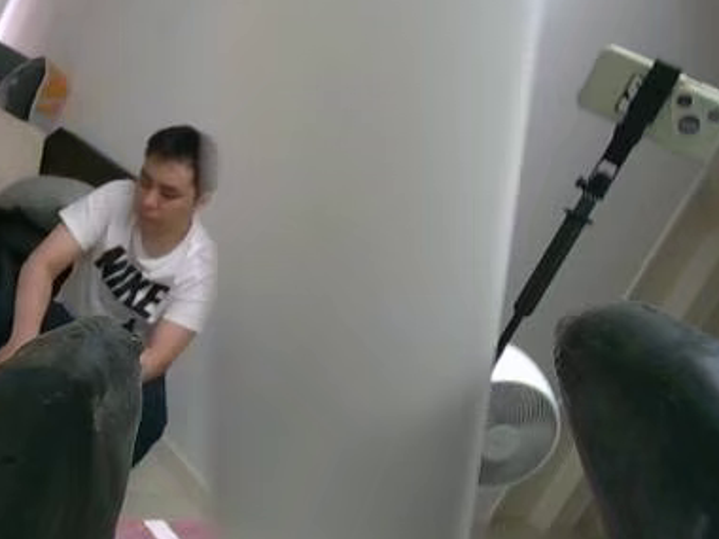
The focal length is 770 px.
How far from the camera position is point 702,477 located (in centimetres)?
7.1

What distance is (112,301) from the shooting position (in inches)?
41.23

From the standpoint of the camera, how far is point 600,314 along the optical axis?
99mm

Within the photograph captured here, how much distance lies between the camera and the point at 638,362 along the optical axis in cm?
8.5

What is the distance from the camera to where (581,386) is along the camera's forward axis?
0.309 ft

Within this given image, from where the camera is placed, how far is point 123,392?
76 millimetres

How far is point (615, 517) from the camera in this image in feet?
0.279
